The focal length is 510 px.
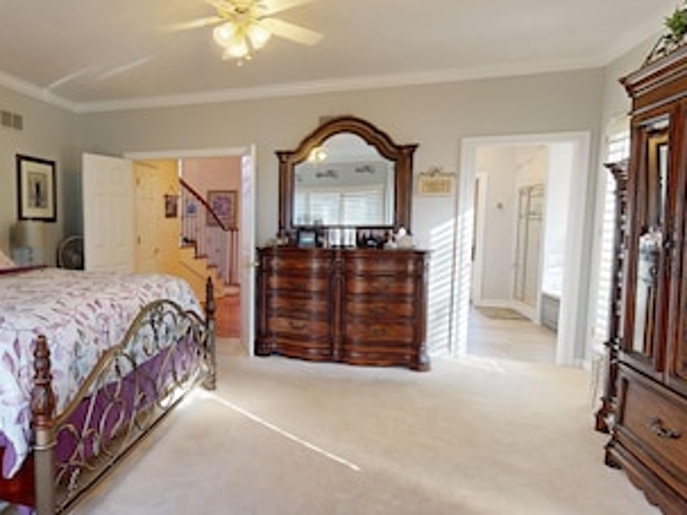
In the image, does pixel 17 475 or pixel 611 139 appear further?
pixel 611 139

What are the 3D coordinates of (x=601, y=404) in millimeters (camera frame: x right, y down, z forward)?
(1480, 916, 3728)

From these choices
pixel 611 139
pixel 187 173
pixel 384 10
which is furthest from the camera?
pixel 187 173

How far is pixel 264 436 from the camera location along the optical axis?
3.12m

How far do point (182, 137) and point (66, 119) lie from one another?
4.54 feet

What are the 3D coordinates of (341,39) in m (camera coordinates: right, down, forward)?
(-0.09, -1.65, 3.99)

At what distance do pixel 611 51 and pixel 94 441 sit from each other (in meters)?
4.88

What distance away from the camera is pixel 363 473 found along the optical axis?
2832mm

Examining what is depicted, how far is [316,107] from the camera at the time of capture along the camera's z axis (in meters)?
5.21

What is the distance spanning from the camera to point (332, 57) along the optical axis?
4.40 metres

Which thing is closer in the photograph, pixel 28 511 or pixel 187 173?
pixel 28 511

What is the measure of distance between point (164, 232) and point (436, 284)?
3490 mm

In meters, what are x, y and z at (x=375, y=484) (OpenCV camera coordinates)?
(0.11, 1.15, 2.73)

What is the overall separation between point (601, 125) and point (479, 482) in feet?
11.5

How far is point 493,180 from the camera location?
29.3 feet

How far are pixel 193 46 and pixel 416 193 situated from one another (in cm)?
254

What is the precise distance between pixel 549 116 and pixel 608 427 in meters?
2.74

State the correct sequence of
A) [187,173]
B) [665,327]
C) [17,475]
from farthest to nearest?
[187,173]
[665,327]
[17,475]

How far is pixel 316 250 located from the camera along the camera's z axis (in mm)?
4813

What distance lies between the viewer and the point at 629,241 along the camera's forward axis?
3232 millimetres

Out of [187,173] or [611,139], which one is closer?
[611,139]

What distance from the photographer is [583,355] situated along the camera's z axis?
537 centimetres

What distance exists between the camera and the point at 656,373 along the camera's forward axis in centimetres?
291
